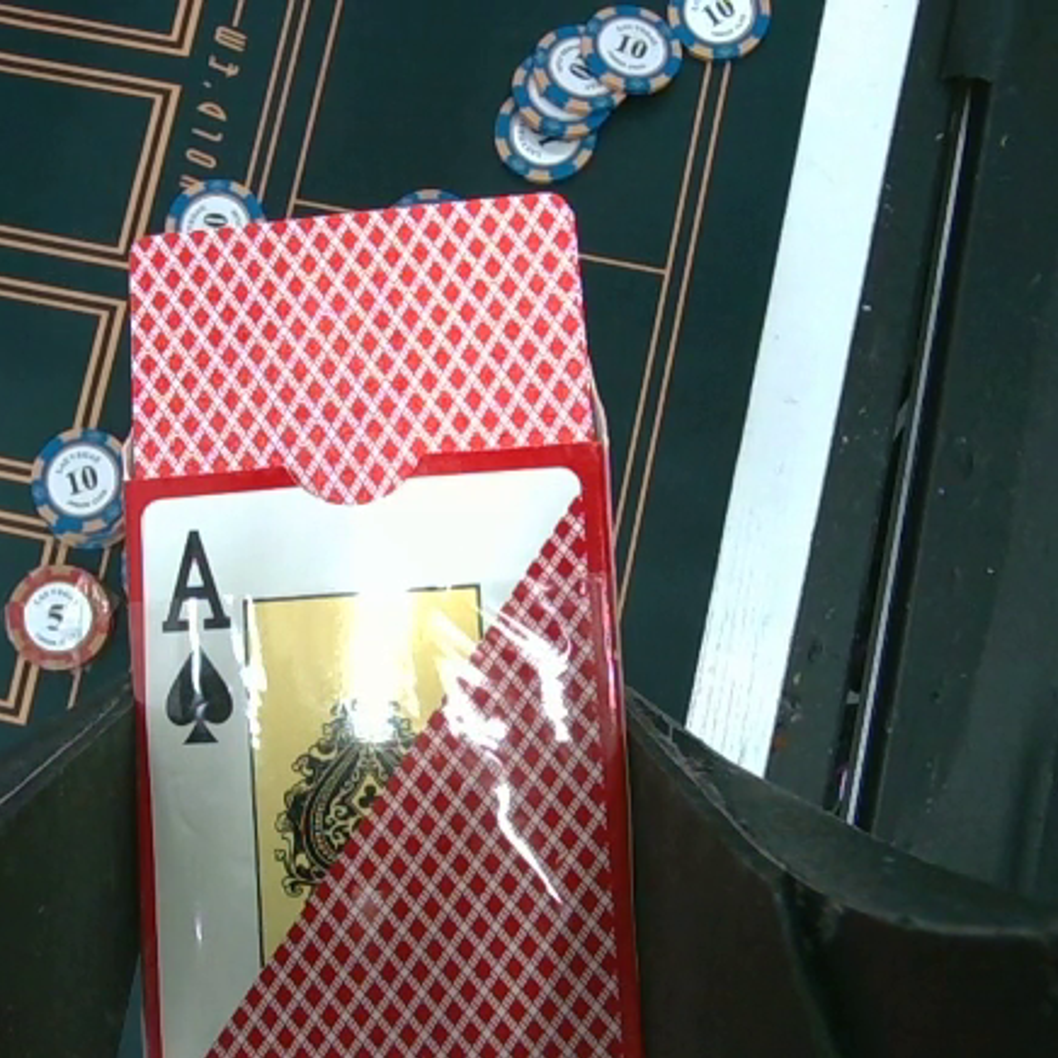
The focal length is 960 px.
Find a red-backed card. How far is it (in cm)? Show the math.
Pixel: (387, 911)
Endpoints: (136, 690), (614, 670)
Apparent size = √((614 − 136)² + (690 − 670)²) = 478 px
True size ≈ 6.2 cm
Depth = focal length × true size ÷ apparent size = 960 × 6.2 ÷ 478 = 12.5 cm
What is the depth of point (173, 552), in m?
0.126
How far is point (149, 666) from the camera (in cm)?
12.5
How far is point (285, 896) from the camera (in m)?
0.114
